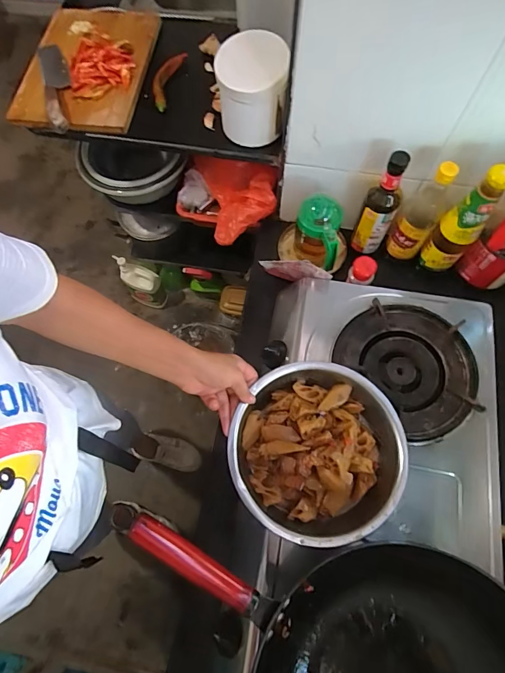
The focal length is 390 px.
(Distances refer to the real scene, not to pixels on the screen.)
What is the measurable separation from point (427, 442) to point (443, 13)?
2.159ft

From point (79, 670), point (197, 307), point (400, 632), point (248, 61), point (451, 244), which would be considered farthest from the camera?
point (197, 307)

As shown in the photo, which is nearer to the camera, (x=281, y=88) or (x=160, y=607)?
(x=281, y=88)

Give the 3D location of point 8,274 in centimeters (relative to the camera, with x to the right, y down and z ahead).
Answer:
(-19.8, -5.1, 31.2)

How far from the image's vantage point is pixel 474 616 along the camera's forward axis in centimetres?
47.8

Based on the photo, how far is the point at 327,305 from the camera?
774 millimetres

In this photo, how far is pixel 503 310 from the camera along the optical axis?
0.828 m

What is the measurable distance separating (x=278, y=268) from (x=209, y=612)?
3.387 ft

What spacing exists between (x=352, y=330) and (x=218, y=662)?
3.333 feet

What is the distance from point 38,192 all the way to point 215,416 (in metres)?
1.285

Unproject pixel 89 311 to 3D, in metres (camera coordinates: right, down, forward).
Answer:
(-0.192, -0.030, 0.456)

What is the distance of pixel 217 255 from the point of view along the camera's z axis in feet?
4.105

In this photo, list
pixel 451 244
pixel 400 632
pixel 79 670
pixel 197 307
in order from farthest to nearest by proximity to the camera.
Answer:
pixel 197 307
pixel 79 670
pixel 451 244
pixel 400 632

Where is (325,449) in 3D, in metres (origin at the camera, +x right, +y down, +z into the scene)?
(0.097, 0.150, 0.524)

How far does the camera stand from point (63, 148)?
1.658 meters

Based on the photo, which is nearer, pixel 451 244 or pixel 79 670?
pixel 451 244

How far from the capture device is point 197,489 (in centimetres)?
124.5

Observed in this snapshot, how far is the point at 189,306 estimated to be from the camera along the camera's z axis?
4.918ft

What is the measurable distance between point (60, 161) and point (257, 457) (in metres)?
1.677

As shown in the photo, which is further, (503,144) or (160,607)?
(160,607)

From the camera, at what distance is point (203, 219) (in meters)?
0.897

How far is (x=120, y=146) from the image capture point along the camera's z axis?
945mm

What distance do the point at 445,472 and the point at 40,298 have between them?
23.10 inches
